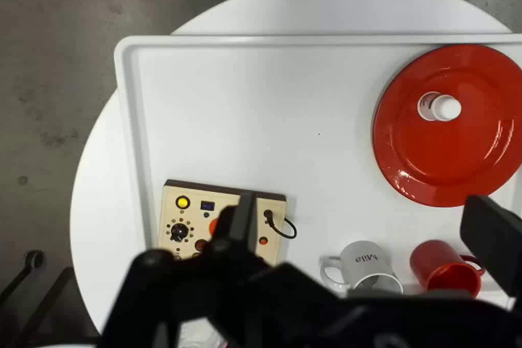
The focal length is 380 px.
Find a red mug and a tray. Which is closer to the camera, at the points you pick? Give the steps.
Red mug: pixel (443, 270), depth ≈ 65.0 cm
Tray: pixel (248, 108), depth ≈ 58.8 cm
Comparison: 58.8 < 65.0
Closer to the camera: tray
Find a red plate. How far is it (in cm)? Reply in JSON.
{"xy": [447, 161], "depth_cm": 62.0}
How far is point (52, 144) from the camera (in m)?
1.369
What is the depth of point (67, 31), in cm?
125.4
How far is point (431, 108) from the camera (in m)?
0.567
